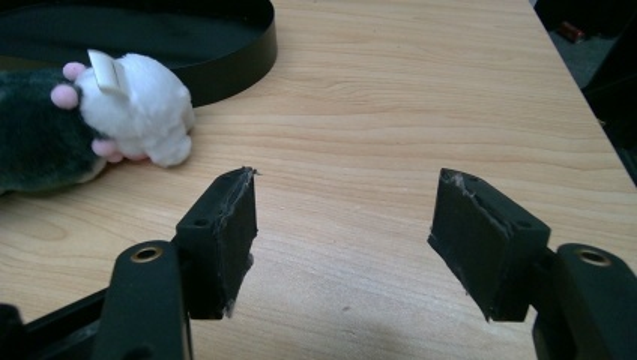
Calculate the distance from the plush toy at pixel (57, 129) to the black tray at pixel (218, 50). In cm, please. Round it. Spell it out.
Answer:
Fifteen centimetres
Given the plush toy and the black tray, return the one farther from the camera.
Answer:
The black tray
